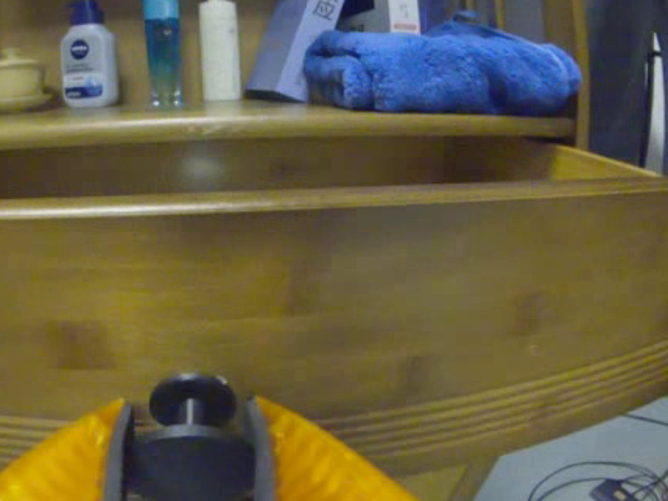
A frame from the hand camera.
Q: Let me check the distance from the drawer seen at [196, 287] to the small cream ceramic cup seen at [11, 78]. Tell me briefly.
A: ~0.459 meters
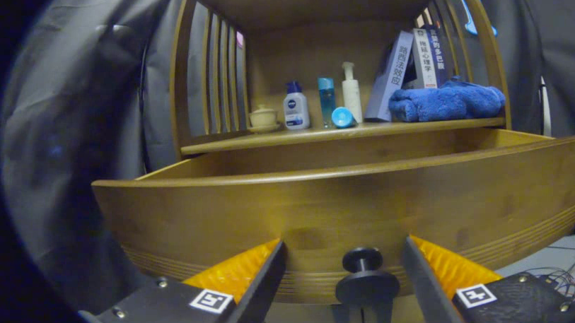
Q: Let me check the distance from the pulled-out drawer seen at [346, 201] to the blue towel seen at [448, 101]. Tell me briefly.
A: ~0.253 meters
